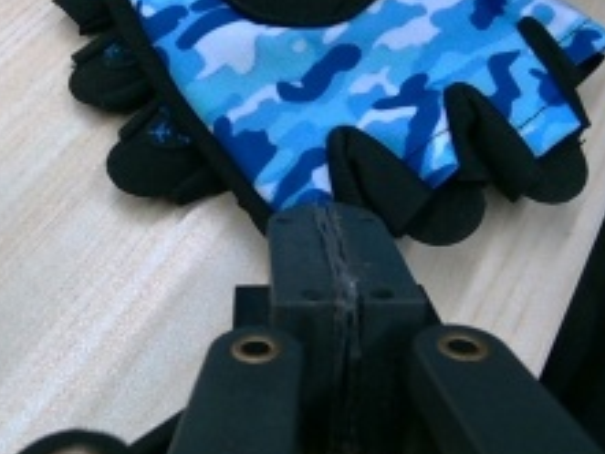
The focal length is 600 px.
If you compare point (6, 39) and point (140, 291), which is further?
point (6, 39)

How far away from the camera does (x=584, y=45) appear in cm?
13.5

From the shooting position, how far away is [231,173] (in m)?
0.119

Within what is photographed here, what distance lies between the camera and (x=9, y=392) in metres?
0.107

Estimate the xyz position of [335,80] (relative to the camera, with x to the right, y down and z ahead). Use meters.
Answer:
(0.007, -0.031, 0.123)

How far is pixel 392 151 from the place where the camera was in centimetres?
11.7

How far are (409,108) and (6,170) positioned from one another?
0.088m

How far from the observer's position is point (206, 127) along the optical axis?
0.397 ft

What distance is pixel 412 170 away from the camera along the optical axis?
0.117 m

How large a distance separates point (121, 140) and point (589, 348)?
17.2 cm

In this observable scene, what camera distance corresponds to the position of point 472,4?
0.434 ft

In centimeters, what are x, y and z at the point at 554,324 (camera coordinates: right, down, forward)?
(5.1, 2.0, 12.3)

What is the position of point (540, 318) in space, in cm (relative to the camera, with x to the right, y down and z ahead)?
(4.8, 1.9, 12.3)

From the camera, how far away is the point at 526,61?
0.419 feet

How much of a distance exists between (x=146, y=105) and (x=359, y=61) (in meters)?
0.048

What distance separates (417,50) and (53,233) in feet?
0.283

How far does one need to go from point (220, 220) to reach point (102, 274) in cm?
2.7

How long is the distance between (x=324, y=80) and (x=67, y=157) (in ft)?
0.195

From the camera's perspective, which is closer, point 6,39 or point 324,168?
point 324,168

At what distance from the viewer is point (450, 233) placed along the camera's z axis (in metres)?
0.122
